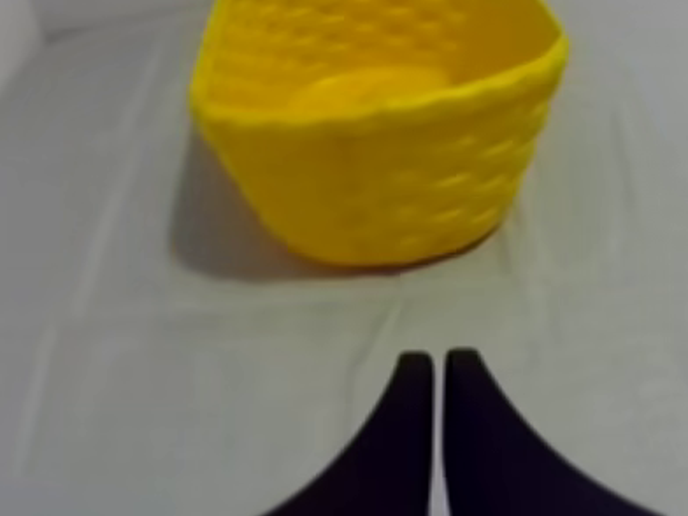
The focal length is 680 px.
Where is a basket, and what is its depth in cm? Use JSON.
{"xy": [385, 50], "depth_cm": 50.0}
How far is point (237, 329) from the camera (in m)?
0.365
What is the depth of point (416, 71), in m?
0.508
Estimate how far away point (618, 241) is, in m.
0.389
